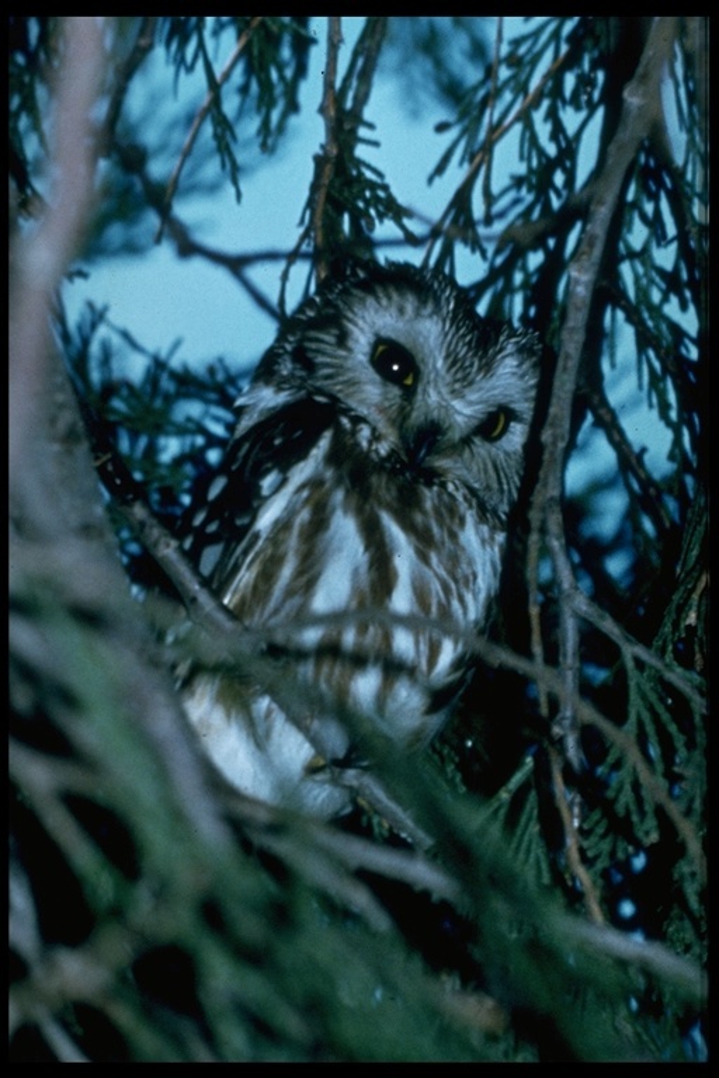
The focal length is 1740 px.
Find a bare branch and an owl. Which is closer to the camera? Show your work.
Bare branch: at (572, 355), depth ≈ 45.0 cm
Owl: at (360, 524), depth ≈ 52.3 cm
Compare the depths: 45.0 < 52.3
Closer to the camera: bare branch
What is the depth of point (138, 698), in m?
0.34
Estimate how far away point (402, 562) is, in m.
0.52
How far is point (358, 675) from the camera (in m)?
0.52
